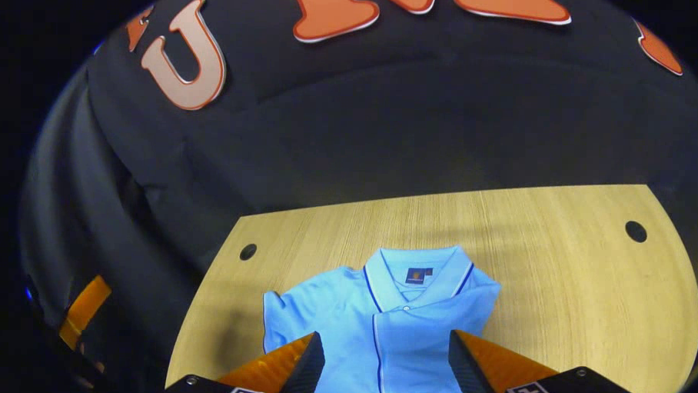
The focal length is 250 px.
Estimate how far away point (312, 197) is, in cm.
56.8
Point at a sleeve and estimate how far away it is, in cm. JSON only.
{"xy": [297, 311], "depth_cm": 39.0}
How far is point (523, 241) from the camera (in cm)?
36.8
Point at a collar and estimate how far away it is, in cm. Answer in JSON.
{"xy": [450, 276], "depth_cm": 35.7}
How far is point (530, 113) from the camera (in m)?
0.29
